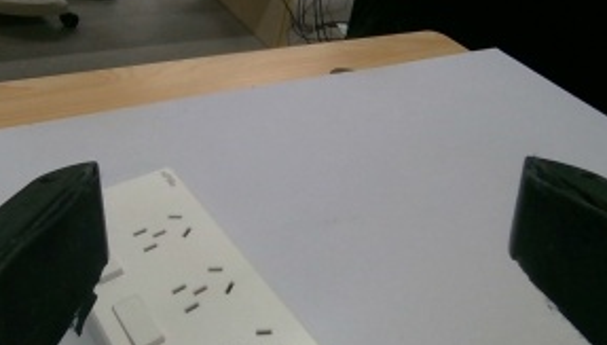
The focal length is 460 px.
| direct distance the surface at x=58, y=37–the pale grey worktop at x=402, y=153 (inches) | 60.0 |
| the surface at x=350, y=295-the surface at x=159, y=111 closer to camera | surface at x=350, y=295 |
